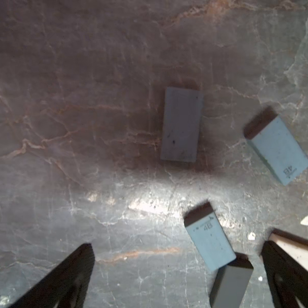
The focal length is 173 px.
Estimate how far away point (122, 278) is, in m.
0.146
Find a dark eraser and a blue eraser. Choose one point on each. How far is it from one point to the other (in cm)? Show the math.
Dark eraser: pixel (230, 282), depth ≈ 14.4 cm
Blue eraser: pixel (210, 242), depth ≈ 13.4 cm
Gap in the image plane ≈ 4.0 cm
Depth gap = 14.4 − 13.4 = 1.0 cm
Distance = √(gap in the image plane² + depth gap²) = √(4.0² + 1.0²) = 4.1 cm
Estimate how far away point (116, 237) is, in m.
0.137
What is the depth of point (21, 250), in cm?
13.3
